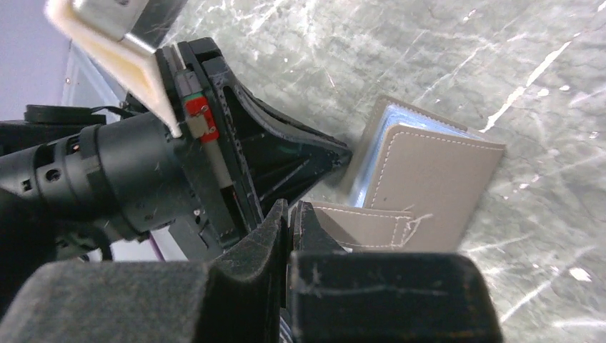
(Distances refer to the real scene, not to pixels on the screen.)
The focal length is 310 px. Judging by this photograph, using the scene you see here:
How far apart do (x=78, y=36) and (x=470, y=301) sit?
0.113 m

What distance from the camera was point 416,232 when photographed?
0.575 ft

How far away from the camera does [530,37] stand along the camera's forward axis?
16.1cm

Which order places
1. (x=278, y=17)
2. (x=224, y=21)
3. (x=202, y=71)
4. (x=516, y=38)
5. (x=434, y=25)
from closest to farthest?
(x=202, y=71)
(x=516, y=38)
(x=434, y=25)
(x=278, y=17)
(x=224, y=21)

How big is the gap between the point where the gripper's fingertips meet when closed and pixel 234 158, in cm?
3.8

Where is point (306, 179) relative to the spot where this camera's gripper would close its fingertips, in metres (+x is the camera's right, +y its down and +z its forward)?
(0.005, -0.013, 0.057)

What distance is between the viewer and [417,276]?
0.032 meters

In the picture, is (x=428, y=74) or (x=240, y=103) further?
(x=428, y=74)

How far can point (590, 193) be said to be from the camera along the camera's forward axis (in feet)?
0.506

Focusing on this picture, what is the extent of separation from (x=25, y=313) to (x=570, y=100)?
0.685 ft

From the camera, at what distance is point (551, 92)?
0.159 m

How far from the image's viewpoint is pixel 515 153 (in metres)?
0.170

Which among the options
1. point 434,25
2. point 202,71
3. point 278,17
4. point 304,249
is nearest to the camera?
point 304,249

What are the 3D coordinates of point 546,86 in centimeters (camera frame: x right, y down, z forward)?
(12.4, -4.3, 16.0)

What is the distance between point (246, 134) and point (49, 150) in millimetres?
89

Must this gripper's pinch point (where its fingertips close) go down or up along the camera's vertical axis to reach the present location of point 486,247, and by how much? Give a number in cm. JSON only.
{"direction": "down", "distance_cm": 2.8}

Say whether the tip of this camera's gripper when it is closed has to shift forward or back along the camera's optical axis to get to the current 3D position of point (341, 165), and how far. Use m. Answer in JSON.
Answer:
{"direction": "forward", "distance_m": 0.068}

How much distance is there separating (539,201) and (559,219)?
13 mm

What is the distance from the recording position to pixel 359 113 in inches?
8.68

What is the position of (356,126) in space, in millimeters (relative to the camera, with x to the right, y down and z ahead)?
(34, -32, 223)

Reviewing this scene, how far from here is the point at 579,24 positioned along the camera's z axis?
15.0 cm

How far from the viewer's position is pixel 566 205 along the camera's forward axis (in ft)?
0.525

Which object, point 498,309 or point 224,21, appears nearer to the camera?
point 498,309

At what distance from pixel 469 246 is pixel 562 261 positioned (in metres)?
0.045

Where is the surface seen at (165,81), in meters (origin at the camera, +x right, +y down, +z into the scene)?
(-0.057, -0.035, 0.123)

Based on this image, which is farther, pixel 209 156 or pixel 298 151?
pixel 298 151

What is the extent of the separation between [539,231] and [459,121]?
0.074 meters
